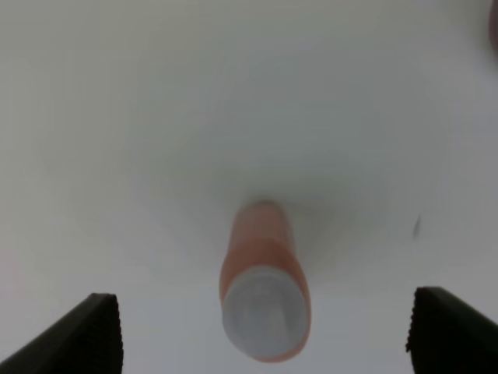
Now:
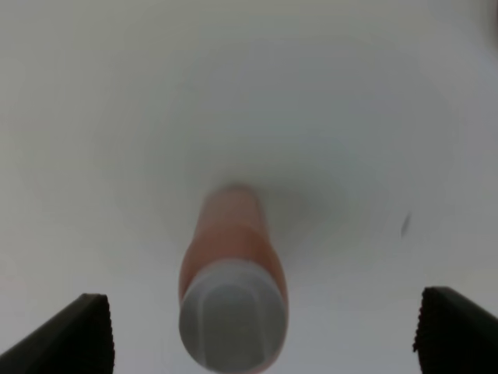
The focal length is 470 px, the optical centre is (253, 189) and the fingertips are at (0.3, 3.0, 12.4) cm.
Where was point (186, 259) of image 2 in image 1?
[224, 267]
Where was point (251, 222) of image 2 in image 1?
[275, 234]
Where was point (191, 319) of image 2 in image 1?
[232, 315]
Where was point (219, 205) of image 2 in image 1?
[249, 217]
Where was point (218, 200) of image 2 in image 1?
[248, 213]
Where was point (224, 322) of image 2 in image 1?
[257, 317]
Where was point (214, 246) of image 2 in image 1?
[246, 256]
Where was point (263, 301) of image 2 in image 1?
[287, 300]
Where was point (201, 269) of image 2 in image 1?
[237, 276]
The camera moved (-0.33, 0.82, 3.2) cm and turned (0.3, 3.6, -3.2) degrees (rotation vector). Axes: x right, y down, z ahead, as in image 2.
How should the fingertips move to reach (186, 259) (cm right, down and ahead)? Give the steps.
In image 1: (224, 267)
Lens distortion: small
With the camera's turn undone = (224, 267) rotated by (-0.3, -3.6, 3.2) degrees = (190, 267)
Shift in y = 267 − 259 = 8 px, too small to triangulate
Depth by eye ≈ 14.9 cm
Right of the camera = (x − centre x) × depth ÷ focal length = (186 − 253) × 14.9 ÷ 470 = -2.1 cm
Down from the camera = (y − centre y) × depth ÷ focal length = (259 − 189) × 14.9 ÷ 470 = 2.2 cm
From the fingertips = (right, down, depth) − fingertips = (-2.1, 2.2, 14.9) − (0.3, 3.0, 12.4) = (-2.4, -0.8, 2.5) cm
Between the fingers? no
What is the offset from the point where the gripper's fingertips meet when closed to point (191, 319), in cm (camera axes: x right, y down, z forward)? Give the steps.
In image 1: (232, 315)
Lens distortion: small
With the camera's turn undone = (232, 315) rotated by (-0.3, -3.6, 3.2) degrees = (195, 316)
Shift in x = 195 − 191 = 4 px, too small to triangulate
Depth by eye ≈ 12.5 cm
Right of the camera = (x − centre x) × depth ÷ focal length = (191 − 253) × 12.5 ÷ 470 = -1.6 cm
Down from the camera = (y − centre y) × depth ÷ focal length = (319 − 189) × 12.5 ÷ 470 = 3.5 cm
From the fingertips = (right, down, depth) − fingertips = (-1.6, 3.5, 12.5) − (0.3, 3.0, 12.4) = (-1.9, 0.5, 0.1) cm
Between the fingers? yes
